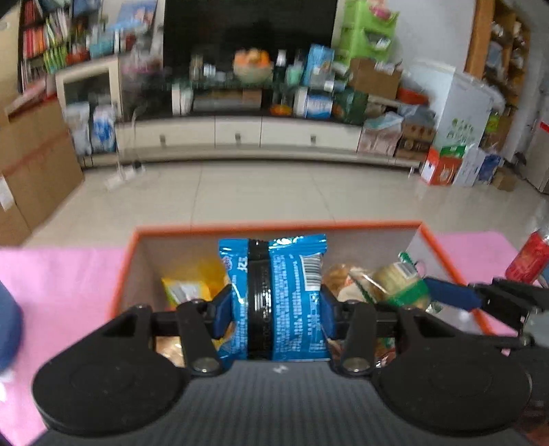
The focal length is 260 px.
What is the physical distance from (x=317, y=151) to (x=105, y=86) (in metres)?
1.306

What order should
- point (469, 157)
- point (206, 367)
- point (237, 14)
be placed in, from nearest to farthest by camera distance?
point (206, 367), point (237, 14), point (469, 157)

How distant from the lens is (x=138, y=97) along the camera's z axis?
3.797ft

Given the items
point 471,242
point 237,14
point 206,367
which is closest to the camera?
point 206,367

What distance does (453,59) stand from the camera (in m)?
1.525

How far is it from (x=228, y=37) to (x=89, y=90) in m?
0.879

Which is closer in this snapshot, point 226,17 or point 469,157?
point 226,17

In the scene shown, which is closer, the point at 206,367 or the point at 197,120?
the point at 206,367

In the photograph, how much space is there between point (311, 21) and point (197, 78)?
0.735 meters

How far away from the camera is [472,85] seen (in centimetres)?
116.8

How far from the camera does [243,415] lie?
0.042 metres

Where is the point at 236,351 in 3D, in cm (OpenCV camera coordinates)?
(-2.4, 6.5, 12.1)

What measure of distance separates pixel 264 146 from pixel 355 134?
0.520m

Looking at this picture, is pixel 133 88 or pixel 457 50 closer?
pixel 133 88

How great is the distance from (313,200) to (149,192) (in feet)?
2.583

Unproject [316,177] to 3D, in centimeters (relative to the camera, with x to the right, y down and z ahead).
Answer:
(18.4, -26.9, 135.4)

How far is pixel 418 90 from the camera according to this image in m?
1.299

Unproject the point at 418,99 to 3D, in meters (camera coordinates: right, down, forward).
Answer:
(0.874, -0.829, 1.329)

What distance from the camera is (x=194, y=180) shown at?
47.65 inches

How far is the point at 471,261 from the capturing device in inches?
14.30

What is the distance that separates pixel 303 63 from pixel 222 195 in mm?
845

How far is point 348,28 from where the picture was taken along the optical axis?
127.9 centimetres

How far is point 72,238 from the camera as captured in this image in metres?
0.811
